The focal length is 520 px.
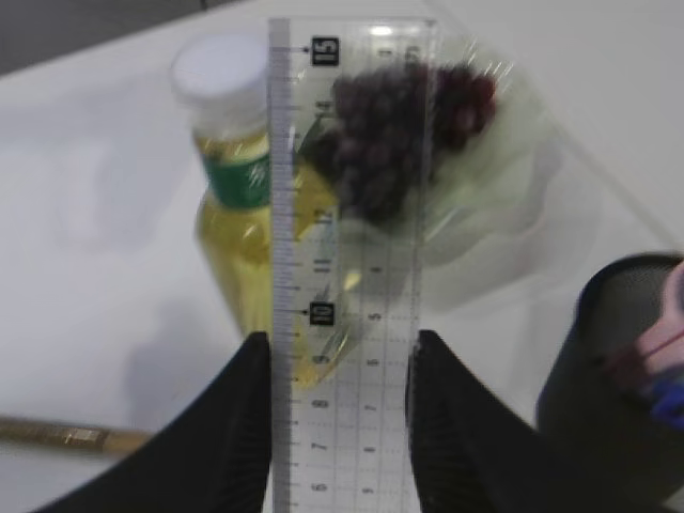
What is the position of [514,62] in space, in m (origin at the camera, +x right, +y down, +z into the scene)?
(0.168, -0.171, 0.519)

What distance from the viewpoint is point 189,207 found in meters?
0.445

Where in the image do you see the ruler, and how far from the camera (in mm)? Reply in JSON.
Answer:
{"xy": [348, 266], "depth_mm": 105}

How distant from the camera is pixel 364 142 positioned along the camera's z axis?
0.101m

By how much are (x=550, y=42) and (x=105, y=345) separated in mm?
492

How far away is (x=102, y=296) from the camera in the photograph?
0.396 m

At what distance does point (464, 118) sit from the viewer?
0.405m

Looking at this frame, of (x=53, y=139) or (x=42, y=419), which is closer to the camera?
(x=42, y=419)

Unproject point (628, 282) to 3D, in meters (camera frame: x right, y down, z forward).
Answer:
(0.132, 0.022, 0.245)

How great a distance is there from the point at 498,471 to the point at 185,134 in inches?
19.31

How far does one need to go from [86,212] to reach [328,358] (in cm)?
41.3

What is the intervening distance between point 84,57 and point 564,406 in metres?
0.618

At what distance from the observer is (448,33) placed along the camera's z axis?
1.846 feet

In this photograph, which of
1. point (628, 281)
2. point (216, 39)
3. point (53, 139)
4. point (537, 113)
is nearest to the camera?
point (216, 39)

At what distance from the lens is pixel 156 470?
0.224 feet

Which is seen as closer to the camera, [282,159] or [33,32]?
[282,159]

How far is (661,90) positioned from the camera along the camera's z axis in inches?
18.52

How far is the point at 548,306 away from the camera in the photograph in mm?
352
